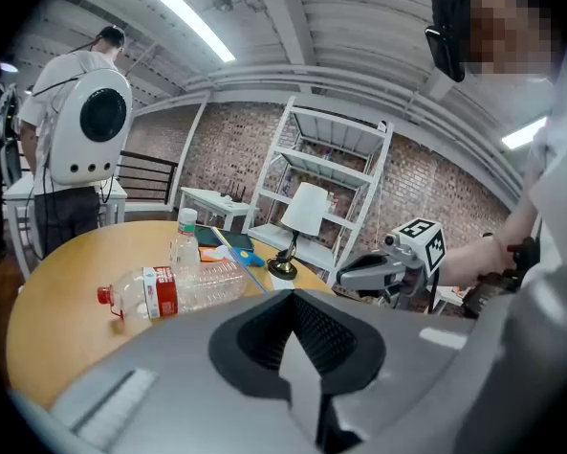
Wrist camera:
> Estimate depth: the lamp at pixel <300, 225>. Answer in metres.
0.51 metres.
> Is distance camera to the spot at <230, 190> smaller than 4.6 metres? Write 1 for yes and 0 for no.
1
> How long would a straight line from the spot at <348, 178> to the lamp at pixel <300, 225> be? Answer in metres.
1.10 metres.
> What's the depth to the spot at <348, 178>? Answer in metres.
1.32 metres.
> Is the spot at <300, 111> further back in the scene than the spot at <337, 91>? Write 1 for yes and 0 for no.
0
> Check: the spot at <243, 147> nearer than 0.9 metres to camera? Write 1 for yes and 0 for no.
0
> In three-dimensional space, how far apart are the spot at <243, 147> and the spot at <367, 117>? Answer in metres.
1.84 metres.
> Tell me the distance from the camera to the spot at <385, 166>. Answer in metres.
1.44 metres.
